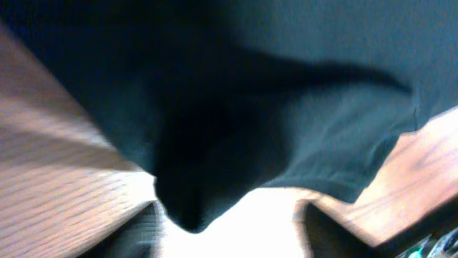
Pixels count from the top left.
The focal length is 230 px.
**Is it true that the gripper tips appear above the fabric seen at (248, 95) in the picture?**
No.

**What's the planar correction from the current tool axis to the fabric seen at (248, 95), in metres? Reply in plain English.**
To point right at the fabric seen at (248, 95), I need to shift 0.009 metres right and 0.039 metres up.

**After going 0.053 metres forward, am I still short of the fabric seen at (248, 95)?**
No.

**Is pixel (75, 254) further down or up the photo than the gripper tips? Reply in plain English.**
In the photo, pixel (75, 254) appears further down.

